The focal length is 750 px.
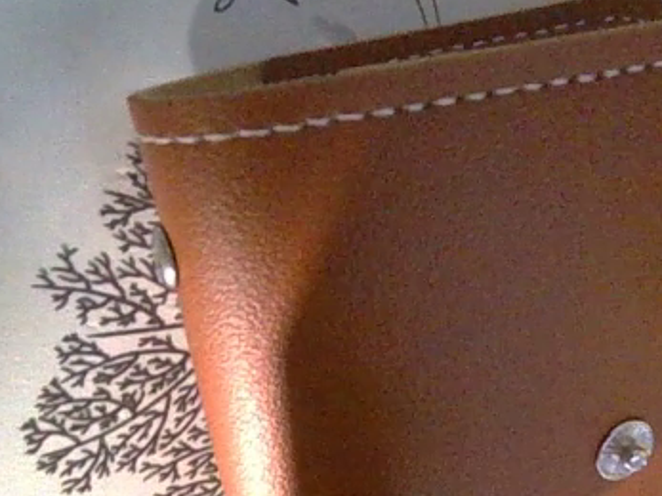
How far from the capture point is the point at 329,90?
69mm

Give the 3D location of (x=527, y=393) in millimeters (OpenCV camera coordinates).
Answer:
(23, 17, 86)

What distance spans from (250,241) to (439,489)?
3.9cm

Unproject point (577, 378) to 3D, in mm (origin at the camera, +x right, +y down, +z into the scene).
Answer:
(30, 16, 87)

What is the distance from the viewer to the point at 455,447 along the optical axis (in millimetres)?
85

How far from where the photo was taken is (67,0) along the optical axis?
3.06 inches

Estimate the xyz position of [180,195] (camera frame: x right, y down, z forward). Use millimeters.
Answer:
(-14, -5, 71)

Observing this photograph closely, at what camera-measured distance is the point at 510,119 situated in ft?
0.244

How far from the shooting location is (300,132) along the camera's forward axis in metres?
0.070

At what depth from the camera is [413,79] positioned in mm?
71

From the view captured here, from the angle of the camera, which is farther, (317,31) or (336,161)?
(317,31)

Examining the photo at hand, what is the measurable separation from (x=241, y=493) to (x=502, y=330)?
0.035 m

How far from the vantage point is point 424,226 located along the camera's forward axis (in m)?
0.076

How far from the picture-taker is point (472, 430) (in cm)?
8.5

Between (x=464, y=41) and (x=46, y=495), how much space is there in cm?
7.4

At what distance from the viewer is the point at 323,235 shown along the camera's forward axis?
7.3 cm

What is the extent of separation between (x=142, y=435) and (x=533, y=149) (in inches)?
2.19

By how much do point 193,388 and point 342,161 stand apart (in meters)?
0.037

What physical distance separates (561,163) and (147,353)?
0.051 metres
